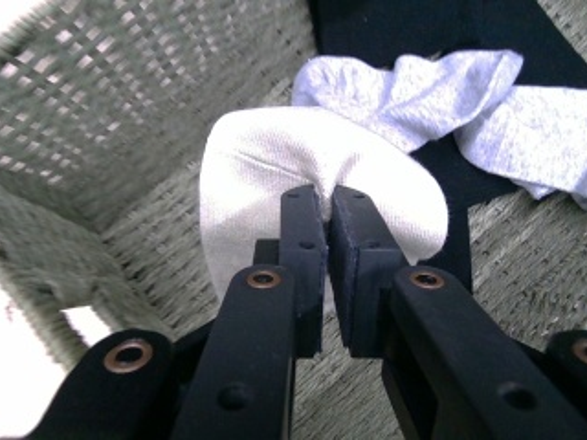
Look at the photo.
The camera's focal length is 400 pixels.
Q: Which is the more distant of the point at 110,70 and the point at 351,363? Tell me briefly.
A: The point at 351,363, by depth.
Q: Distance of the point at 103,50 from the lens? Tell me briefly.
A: 19.5 centimeters, roughly.
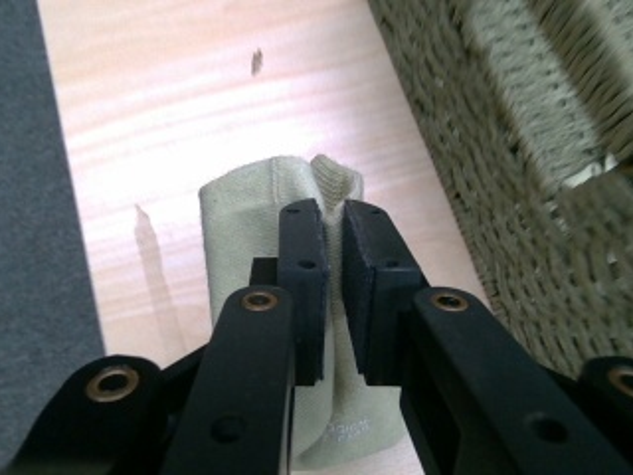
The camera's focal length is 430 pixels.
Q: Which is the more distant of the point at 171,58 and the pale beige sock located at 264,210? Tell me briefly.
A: The point at 171,58, by depth.
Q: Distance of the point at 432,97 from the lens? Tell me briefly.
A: 21.2 centimeters, roughly.
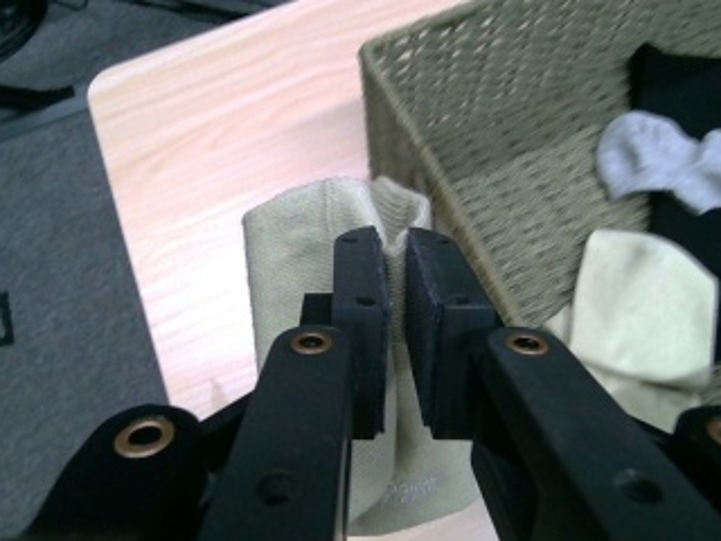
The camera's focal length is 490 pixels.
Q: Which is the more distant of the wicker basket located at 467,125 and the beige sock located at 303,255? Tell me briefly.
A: The wicker basket, by depth.
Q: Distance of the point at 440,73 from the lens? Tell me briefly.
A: 29.7 centimeters, roughly.
